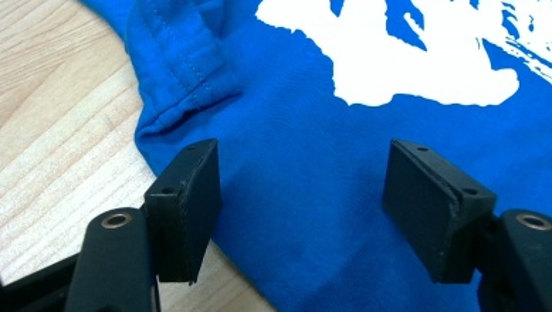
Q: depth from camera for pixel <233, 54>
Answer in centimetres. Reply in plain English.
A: Approximately 12.3cm.
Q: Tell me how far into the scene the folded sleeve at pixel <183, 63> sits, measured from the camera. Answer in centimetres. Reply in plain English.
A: 11.2cm or so.
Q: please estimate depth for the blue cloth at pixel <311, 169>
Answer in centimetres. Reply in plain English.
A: About 10.0cm from the camera.
